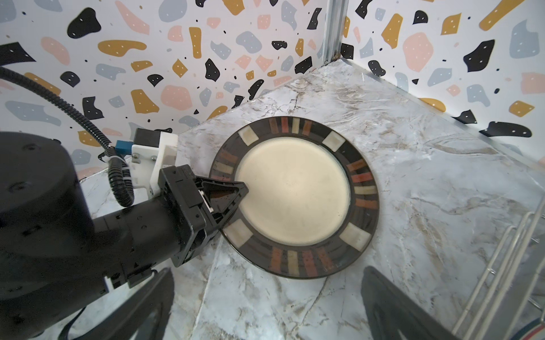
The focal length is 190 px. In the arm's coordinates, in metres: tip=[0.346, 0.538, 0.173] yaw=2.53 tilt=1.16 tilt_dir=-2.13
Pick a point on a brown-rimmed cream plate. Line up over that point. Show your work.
Brown-rimmed cream plate: at (294, 197)
Where the gripper would land: (281, 308)
Offset right in the image ≈ 0.025 m
Offset up in the image ≈ 0.123 m
Image right, in the arm's axes = (cos(yaw), sin(yaw)) = (cos(2.53), sin(2.53)) = (-0.819, 0.574)
Image up, in the arm's axes = (-sin(yaw), cos(yaw)) = (-0.574, -0.819)
Move = offset right × image right + offset up × image up = 0.025 × (-0.819, 0.574) + 0.123 × (-0.574, -0.819) = (-0.091, -0.086) m
New position = tip + move = (0.346, 0.538) + (-0.091, -0.086) = (0.255, 0.452) m
Distance to move = √((-0.091)² + (-0.086)²) = 0.125 m
Lined up already (within 0.02 m)? 0.125 ≥ 0.02, so no
